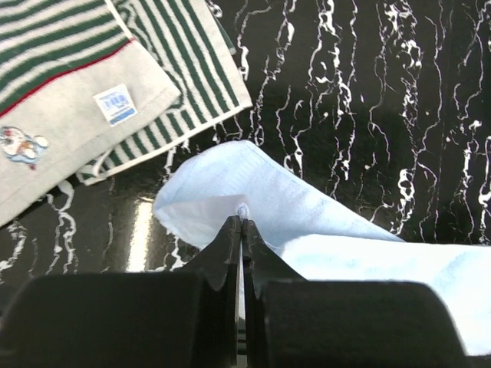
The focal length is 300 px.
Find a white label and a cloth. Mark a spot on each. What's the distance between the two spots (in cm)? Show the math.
White label: at (115, 103), depth ≈ 32.7 cm
Cloth: at (67, 51), depth ≈ 31.8 cm
Gap in the image plane ≈ 7.3 cm
Depth gap = 32.7 - 31.8 = 0.9 cm
Distance = sqrt(gap in the image plane^2 + depth gap^2) = sqrt(7.3^2 + 0.9^2) = 7.4 cm
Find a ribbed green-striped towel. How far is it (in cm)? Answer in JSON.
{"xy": [179, 32], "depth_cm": 36.3}
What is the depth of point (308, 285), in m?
0.03
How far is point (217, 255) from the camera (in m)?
0.09
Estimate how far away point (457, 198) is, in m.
0.42
